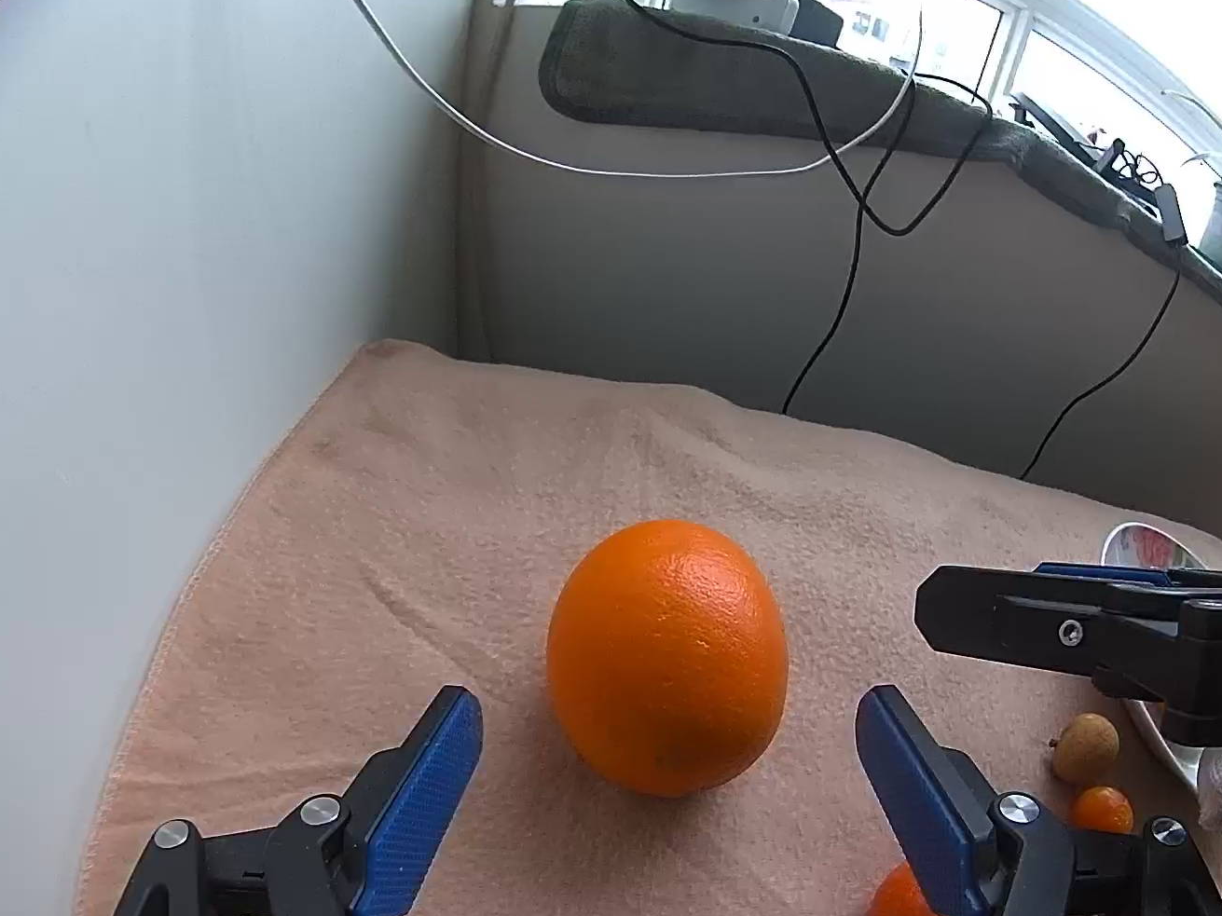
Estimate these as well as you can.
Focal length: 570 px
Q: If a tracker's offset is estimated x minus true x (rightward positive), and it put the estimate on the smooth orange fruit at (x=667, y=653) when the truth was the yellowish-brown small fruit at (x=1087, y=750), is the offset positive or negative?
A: negative
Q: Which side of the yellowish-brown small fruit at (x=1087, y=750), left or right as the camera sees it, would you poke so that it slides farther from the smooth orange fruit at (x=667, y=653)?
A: left
